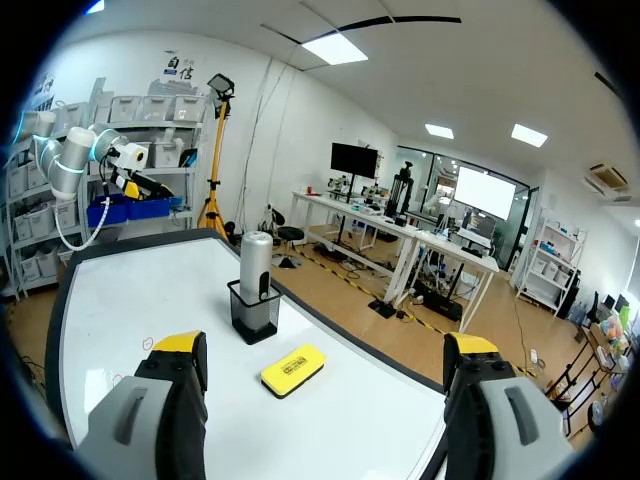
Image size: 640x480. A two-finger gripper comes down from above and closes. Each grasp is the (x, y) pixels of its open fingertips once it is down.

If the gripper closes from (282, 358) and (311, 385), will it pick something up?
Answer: Yes

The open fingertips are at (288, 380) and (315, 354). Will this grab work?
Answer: No

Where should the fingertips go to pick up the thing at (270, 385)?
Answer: [[288, 353], [319, 381]]

